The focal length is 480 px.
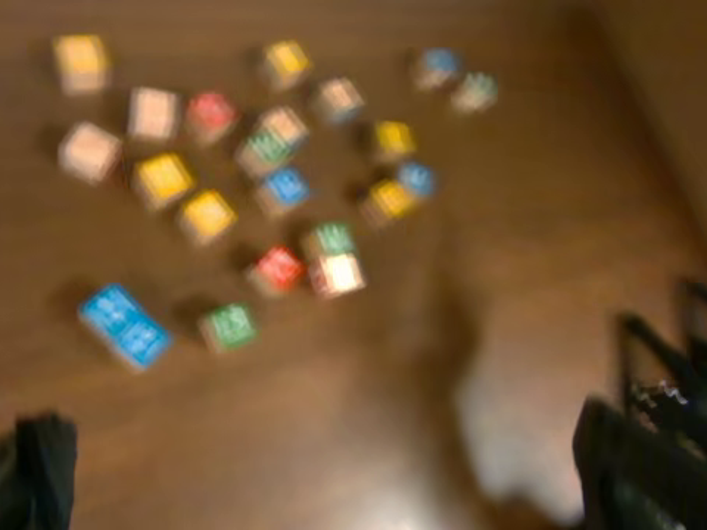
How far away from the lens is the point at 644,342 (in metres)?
0.395

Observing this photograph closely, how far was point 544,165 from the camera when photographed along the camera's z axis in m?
0.701

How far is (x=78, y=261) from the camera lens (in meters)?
0.367

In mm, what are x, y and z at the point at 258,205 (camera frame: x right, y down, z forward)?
(-93, -58, 461)

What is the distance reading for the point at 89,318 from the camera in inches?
13.17

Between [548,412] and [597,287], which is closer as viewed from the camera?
[548,412]

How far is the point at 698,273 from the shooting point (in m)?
0.809

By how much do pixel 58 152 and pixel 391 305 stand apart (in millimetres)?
340

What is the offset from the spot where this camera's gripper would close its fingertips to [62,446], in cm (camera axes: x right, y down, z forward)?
(-4.5, 0.1, -0.9)

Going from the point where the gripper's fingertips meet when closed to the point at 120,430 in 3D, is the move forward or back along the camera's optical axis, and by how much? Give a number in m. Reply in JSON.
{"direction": "forward", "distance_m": 0.251}

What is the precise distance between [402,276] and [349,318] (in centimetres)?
8.4

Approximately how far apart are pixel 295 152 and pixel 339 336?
197 mm

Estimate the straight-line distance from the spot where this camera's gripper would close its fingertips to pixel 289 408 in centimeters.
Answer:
33.7

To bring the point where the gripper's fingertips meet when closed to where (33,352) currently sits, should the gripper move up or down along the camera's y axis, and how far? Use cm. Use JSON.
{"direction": "down", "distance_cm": 3.1}

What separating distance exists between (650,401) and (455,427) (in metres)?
0.176

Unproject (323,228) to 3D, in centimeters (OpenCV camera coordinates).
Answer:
(-3.0, -3.4, 45.5)

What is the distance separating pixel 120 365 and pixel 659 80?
967 mm

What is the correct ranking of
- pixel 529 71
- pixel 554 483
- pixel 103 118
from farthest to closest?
pixel 529 71, pixel 554 483, pixel 103 118

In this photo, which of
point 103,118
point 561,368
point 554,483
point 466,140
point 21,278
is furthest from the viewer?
point 466,140

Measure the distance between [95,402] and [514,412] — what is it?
422mm

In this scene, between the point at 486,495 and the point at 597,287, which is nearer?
the point at 486,495

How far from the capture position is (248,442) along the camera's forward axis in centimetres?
39.0

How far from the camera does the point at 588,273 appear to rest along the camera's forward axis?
67.5 cm

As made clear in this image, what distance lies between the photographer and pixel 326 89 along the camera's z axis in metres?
0.515

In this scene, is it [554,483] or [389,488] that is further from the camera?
[554,483]

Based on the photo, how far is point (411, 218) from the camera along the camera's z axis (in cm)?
55.1

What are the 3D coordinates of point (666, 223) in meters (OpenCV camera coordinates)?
(0.499, -0.067, 0.811)
